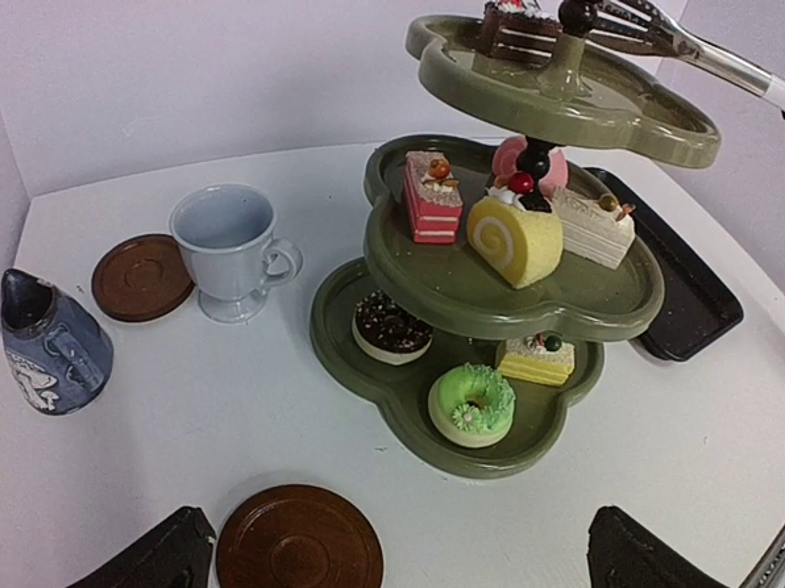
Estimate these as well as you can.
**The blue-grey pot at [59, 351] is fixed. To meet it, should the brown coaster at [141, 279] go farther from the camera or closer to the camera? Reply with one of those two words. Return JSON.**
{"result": "closer"}

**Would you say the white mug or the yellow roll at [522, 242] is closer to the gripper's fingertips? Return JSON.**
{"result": "yellow roll"}

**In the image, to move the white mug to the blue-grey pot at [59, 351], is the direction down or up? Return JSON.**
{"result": "down"}

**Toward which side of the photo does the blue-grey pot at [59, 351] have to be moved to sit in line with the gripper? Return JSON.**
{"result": "right"}

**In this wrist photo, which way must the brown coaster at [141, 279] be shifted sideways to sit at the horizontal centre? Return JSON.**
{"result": "right"}

